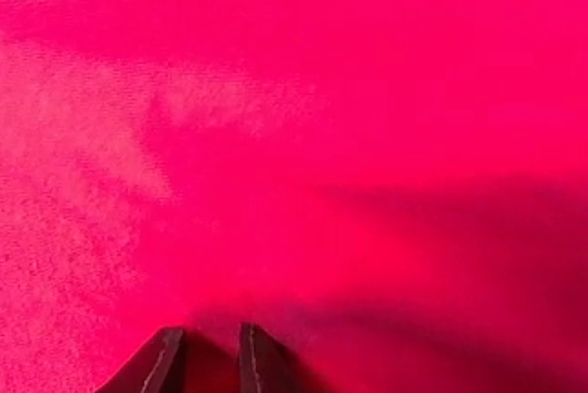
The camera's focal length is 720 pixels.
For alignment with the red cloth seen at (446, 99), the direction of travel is right.
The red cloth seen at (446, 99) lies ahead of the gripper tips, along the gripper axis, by 1.7 centimetres.
